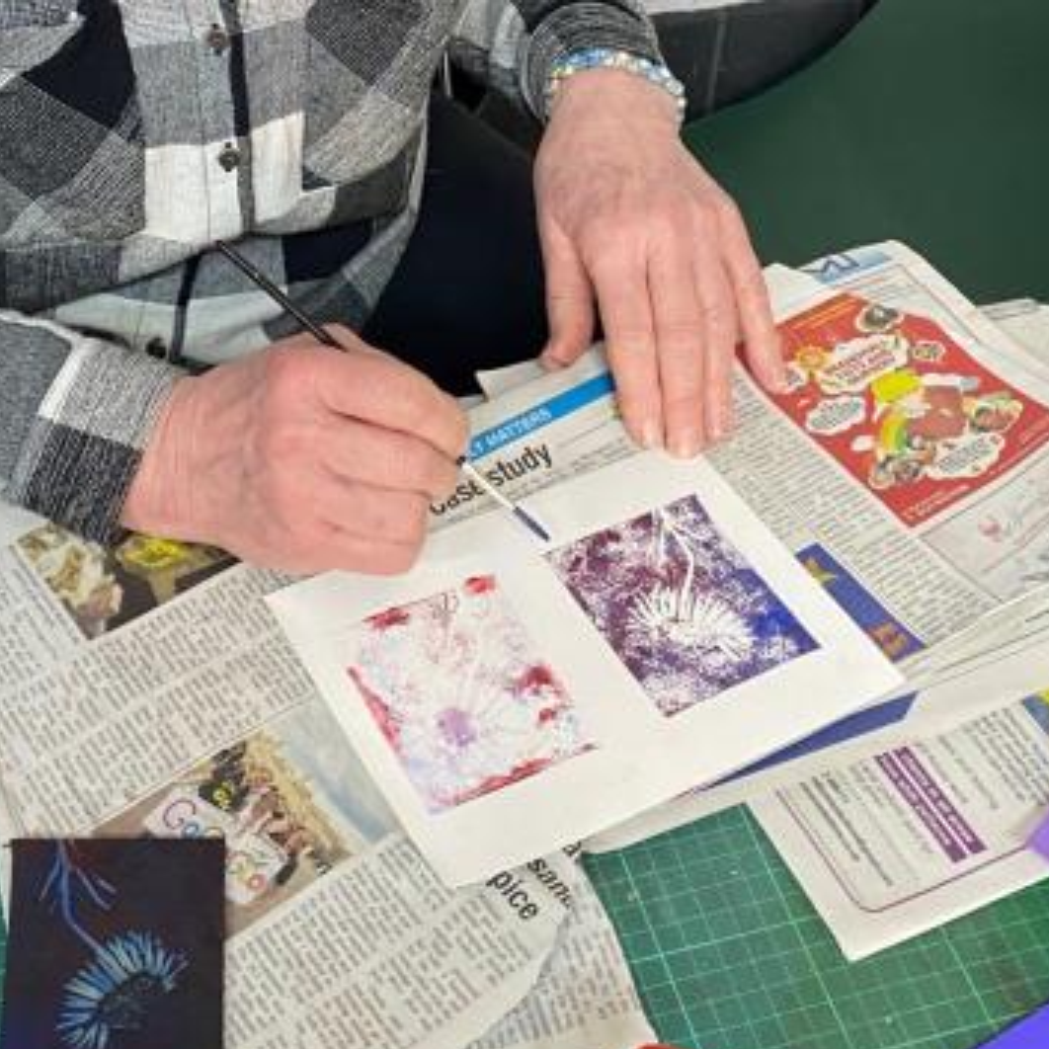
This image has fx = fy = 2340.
1. Actual length of the printmaking paper at (576, 662), please.
A. 0.482 meters
B. 0.217 meters
C. 0.145 meters
D. 0.323 meters
B
2. If you measured straight from the folded newspaper at (321, 848) to the printmaking paper at (576, 662) with a ruler, what would you get?
A. 0.304 meters
B. 0.089 meters
C. 0.201 meters
D. 0.134 meters
D
